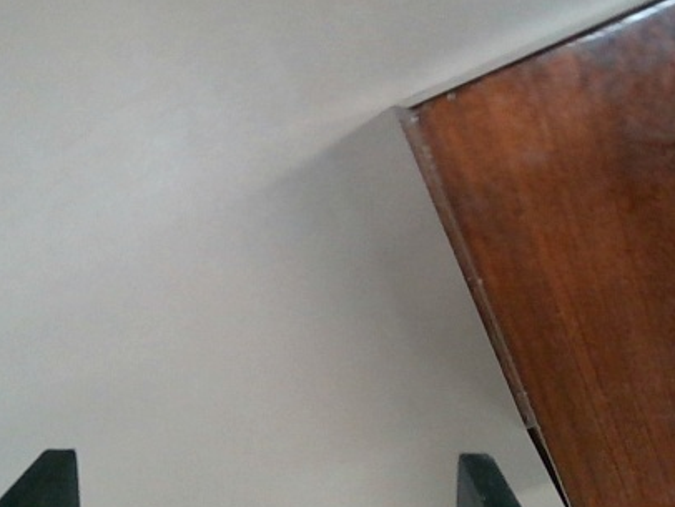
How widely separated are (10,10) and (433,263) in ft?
1.51

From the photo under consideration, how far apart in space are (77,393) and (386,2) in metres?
0.50

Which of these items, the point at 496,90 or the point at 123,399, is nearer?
the point at 496,90

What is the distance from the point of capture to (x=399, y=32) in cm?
57.1

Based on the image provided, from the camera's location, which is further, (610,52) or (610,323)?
(610,323)

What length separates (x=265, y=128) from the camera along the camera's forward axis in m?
0.60

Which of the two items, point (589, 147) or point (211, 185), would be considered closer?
point (589, 147)

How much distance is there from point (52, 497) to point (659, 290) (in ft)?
1.20

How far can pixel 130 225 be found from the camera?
24.48 inches

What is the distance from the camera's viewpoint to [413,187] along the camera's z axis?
0.60 m

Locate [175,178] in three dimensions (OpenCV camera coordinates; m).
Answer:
(-0.156, -0.072, 0.610)

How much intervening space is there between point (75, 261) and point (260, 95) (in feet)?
0.82

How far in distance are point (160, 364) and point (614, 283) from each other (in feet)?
1.46

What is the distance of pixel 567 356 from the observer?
0.41 metres

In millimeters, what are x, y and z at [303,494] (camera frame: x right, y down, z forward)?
(-37, 254, 680)

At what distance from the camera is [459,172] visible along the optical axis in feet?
1.26

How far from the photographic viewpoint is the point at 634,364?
40.6 cm

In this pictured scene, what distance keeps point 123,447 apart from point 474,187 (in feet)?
1.61

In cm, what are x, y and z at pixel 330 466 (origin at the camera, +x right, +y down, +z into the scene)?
(-0.8, 22.0, 67.1)

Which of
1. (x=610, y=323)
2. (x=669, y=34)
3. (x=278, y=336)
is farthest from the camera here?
(x=278, y=336)

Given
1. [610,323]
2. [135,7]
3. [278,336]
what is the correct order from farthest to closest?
[278,336] → [135,7] → [610,323]

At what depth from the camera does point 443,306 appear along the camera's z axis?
627 mm

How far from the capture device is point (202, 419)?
666 mm
